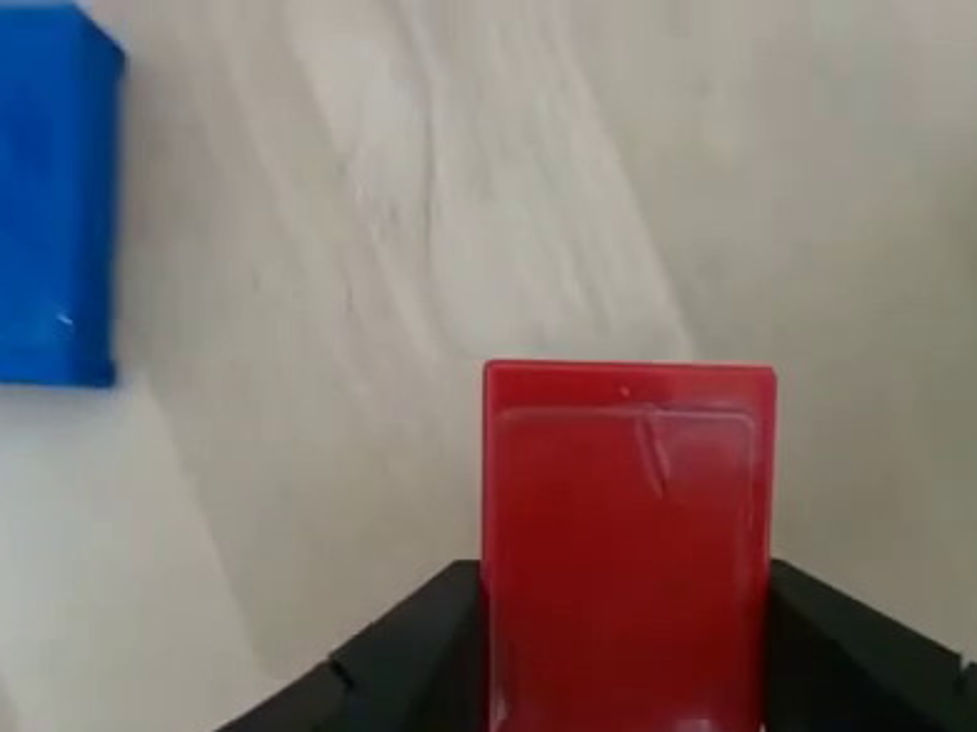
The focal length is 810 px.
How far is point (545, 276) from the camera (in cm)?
14.6
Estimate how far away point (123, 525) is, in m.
0.15
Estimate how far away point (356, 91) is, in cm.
14.6
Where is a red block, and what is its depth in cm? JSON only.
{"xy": [623, 445], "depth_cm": 9.1}
